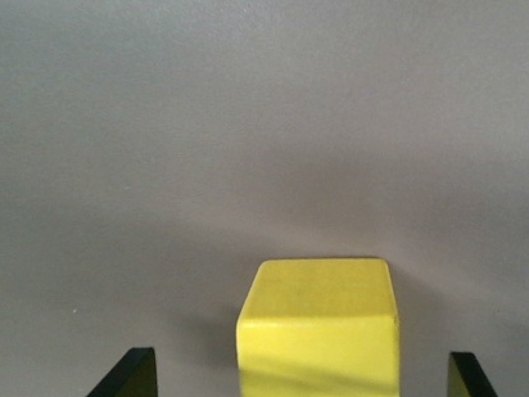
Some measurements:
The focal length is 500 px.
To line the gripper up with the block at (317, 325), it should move 0.004 metres right and 0.018 metres up.
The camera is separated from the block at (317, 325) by 0.151 metres.
